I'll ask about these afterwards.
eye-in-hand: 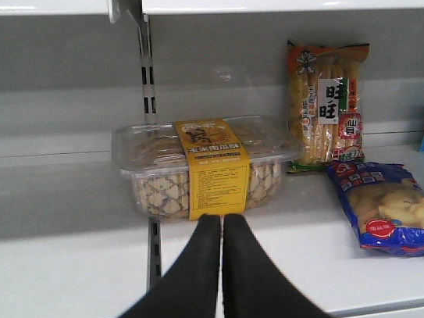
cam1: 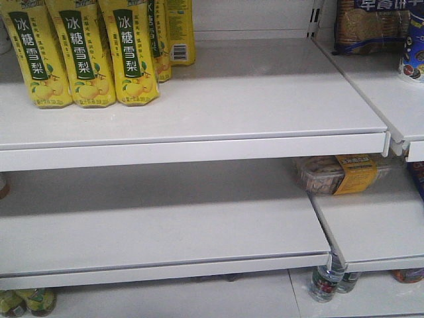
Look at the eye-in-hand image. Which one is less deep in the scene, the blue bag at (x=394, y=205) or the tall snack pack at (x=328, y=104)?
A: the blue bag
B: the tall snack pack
A
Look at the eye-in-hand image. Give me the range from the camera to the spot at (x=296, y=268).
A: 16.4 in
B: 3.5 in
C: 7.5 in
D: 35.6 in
A
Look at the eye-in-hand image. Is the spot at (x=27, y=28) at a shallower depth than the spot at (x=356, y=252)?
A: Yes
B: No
B
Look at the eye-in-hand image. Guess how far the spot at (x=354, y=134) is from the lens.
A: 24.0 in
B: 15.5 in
A
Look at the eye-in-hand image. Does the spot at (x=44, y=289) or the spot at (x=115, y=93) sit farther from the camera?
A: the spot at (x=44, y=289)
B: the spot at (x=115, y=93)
B
